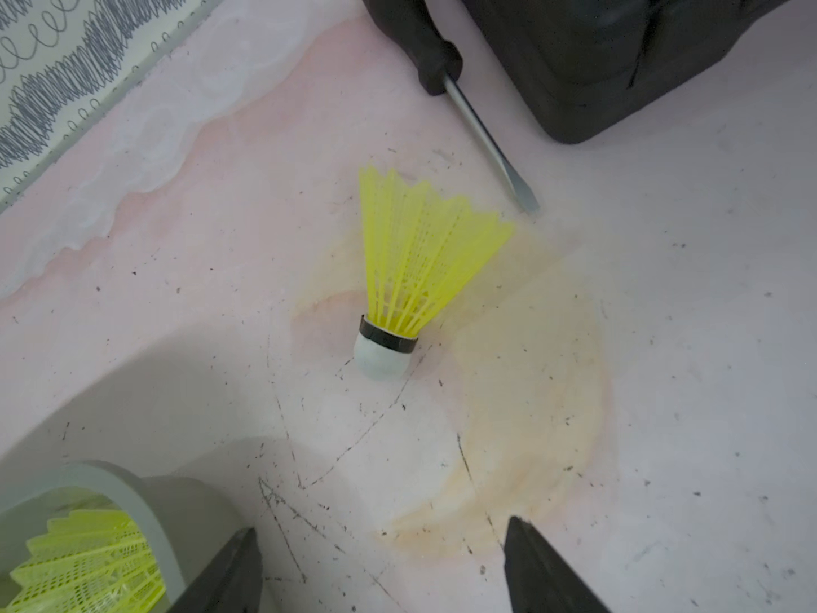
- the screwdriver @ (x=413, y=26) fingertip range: 0.20 m
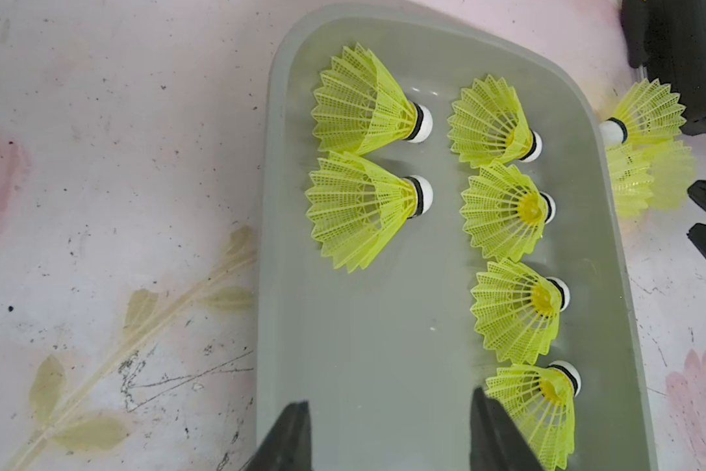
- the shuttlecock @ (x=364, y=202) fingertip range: 0.15 m
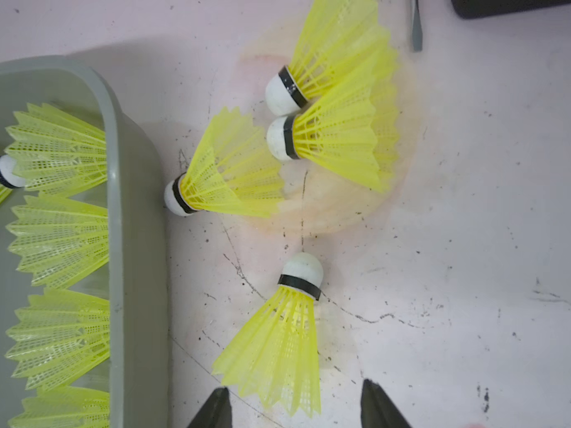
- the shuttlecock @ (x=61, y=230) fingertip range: 0.18 m
